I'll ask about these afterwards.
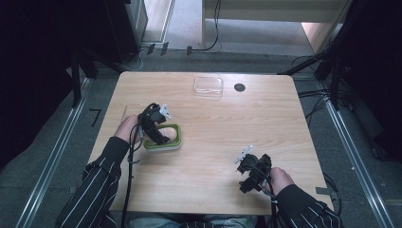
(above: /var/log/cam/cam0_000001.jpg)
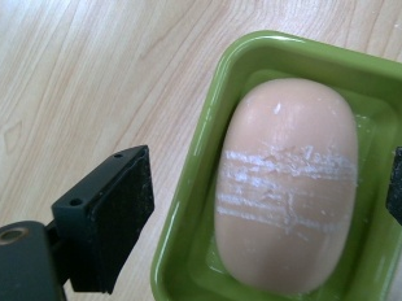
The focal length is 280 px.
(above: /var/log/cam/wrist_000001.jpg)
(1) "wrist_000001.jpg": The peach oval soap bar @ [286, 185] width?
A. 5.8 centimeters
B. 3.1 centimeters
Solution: A. 5.8 centimeters
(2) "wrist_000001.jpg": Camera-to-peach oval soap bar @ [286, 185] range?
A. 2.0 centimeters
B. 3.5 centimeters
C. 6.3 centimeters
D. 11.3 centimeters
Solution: D. 11.3 centimeters
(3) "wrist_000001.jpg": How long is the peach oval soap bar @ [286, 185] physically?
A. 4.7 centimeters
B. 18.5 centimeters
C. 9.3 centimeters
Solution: C. 9.3 centimeters
